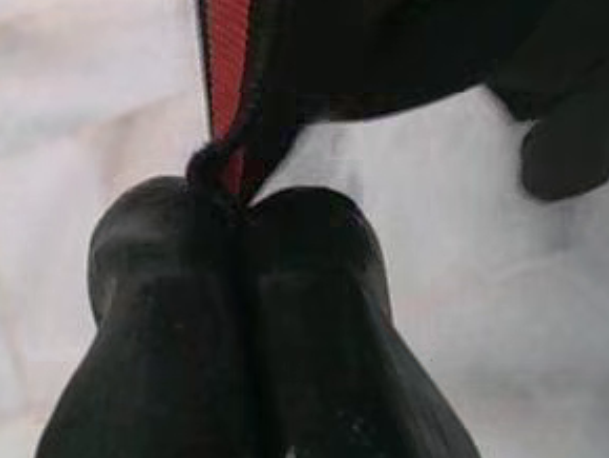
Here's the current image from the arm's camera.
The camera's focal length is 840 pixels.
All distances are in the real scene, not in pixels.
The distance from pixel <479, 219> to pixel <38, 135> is 41.4 centimetres.
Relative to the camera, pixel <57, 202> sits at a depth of 78.0 centimetres.
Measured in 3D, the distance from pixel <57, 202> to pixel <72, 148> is 5.5 centimetres.
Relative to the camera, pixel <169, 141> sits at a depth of 76.9 centimetres.
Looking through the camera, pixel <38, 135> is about 79.5 centimetres away.
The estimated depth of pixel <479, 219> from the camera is 70.2 centimetres.
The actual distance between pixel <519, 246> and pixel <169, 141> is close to 31.3 centimetres.
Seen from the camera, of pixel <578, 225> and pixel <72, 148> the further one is pixel <72, 148>.
